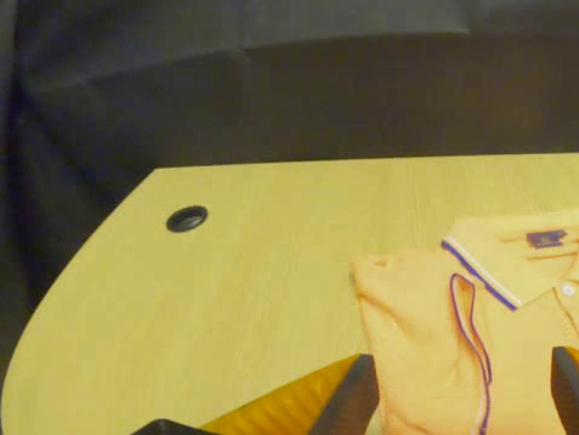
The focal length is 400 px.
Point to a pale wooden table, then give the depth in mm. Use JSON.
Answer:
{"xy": [271, 284], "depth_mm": 354}

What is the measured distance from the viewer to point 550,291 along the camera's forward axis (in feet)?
0.843

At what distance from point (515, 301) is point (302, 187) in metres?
0.306

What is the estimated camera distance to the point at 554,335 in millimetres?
222

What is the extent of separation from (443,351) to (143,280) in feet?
0.996

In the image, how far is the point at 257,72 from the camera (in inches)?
20.00

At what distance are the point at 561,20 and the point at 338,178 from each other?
0.384 meters

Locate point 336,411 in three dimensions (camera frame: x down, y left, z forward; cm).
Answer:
(6.5, -0.8, 10.4)

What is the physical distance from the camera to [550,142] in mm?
448

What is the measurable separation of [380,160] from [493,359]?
14.14 inches

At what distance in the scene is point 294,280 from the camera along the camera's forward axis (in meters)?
0.354

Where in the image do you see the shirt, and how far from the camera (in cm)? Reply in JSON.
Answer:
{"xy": [539, 418], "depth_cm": 17.5}

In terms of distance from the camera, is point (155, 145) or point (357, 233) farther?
point (155, 145)

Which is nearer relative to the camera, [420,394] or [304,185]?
[420,394]

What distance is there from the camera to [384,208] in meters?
0.421

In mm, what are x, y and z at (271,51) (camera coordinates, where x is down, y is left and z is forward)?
(-244, 42, 486)

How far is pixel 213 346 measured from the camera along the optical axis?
303 millimetres

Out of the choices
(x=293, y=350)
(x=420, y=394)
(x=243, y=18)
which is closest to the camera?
(x=420, y=394)

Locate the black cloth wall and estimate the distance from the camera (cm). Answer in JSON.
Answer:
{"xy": [416, 54], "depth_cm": 43.5}

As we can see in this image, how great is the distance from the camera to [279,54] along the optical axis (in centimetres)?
48.5
